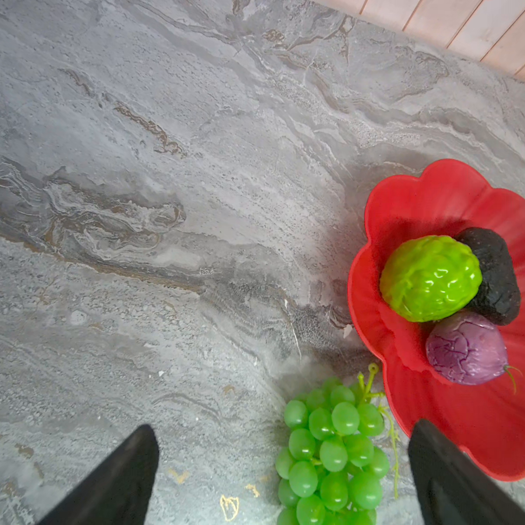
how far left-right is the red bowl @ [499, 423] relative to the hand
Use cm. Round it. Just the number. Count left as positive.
-19

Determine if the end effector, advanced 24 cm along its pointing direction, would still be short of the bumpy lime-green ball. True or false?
false

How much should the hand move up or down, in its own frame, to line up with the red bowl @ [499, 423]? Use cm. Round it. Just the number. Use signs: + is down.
14

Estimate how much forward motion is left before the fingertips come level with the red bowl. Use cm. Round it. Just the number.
11

